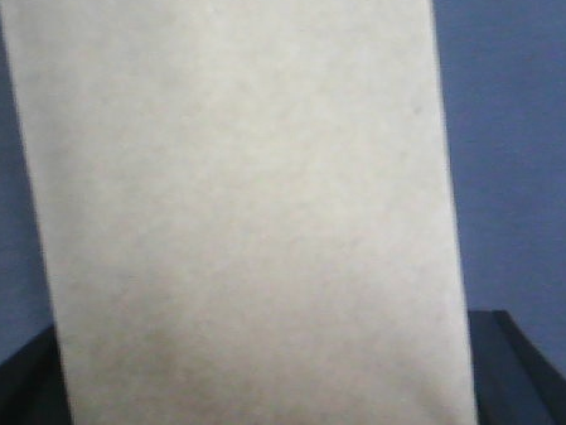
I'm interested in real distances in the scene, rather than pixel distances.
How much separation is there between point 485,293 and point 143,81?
0.331 m

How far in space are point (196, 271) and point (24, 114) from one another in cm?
3.0

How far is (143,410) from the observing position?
0.271ft

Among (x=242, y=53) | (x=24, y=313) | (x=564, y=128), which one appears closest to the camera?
(x=242, y=53)

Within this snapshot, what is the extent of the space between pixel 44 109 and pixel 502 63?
0.358 meters

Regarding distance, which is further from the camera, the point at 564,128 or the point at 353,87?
the point at 564,128

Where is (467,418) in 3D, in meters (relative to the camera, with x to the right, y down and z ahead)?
(0.023, 0.026, 0.082)

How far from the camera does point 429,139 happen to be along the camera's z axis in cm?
8.3

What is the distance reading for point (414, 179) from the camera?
0.270 feet

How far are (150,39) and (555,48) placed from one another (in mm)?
386

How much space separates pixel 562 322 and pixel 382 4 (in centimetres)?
36.0

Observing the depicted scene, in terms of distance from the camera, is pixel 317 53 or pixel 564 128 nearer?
pixel 317 53

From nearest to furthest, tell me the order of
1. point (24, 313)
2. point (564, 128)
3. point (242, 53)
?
1. point (242, 53)
2. point (24, 313)
3. point (564, 128)

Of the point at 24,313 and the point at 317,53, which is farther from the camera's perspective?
the point at 24,313

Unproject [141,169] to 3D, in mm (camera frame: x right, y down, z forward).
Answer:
(-18, -6, 80)

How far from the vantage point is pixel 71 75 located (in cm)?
7.9

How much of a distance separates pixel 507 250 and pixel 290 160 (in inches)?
12.97

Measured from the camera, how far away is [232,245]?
0.264ft

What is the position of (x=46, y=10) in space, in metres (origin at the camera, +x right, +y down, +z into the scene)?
(-0.030, -0.026, 0.078)

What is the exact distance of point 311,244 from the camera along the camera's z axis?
0.081 m

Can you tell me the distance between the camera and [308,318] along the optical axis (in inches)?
3.18

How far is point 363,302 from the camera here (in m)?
0.081

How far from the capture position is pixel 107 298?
8.2 centimetres
